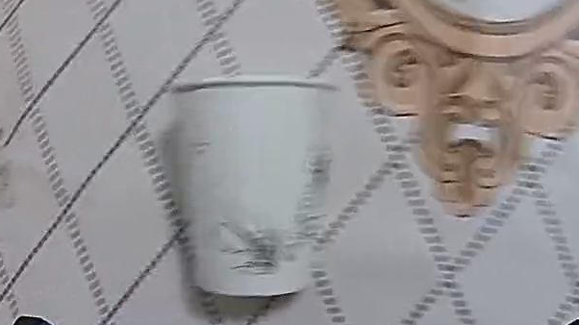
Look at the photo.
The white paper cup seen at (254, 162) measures 6.3 cm across.
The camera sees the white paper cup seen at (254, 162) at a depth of 23.4 cm.
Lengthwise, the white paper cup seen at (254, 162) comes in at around 9.0 cm.
